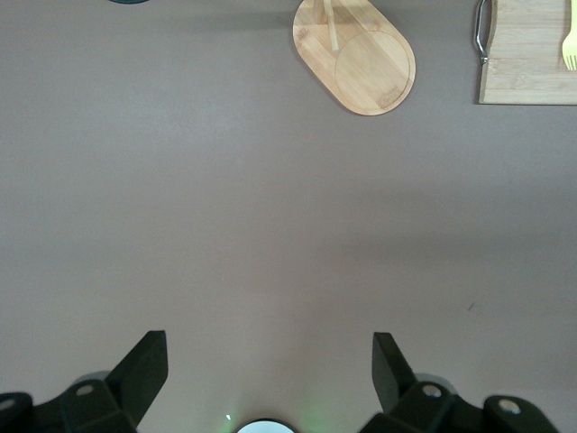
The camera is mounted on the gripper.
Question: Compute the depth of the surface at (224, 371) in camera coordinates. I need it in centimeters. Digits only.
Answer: 67

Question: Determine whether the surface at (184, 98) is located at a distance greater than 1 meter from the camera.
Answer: No.

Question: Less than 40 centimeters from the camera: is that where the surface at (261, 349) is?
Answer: No.

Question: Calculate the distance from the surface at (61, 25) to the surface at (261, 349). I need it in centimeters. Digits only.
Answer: 65

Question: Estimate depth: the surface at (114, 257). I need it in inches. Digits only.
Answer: 25

